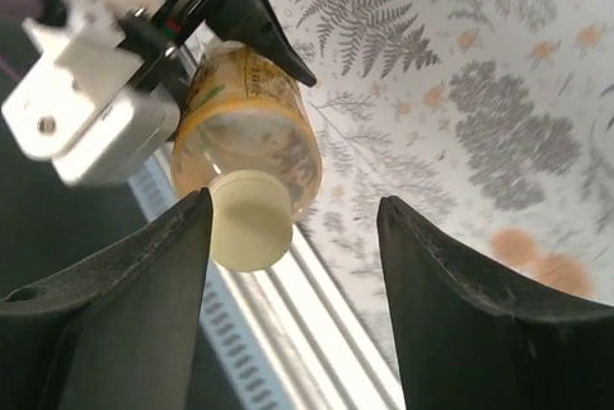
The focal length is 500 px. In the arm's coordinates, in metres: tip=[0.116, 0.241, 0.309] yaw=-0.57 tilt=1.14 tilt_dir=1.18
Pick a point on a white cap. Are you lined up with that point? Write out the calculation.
White cap: pixel (251, 201)
Going straight down, the gripper lands at: (423, 240)
Gap right in the image ≈ -0.017 m
Gap up in the image ≈ 0.002 m
Image right, in the arm's axes = (cos(yaw), sin(yaw)) = (cos(-0.57), sin(-0.57)) = (0.842, -0.540)
Image up, in the arm's axes = (-sin(yaw), cos(yaw)) = (0.540, 0.842)
Move = gap right × image right + gap up × image up = -0.017 × (0.842, -0.540) + 0.002 × (0.540, 0.842) = (-0.013, 0.011) m
New position = tip + move = (0.116, 0.241) + (-0.013, 0.011) = (0.103, 0.252) m
Length of the move = √((-0.013)² + 0.011²) = 0.017 m
Lined up (within 0.02 m)? 0.017 < 0.02, so yes
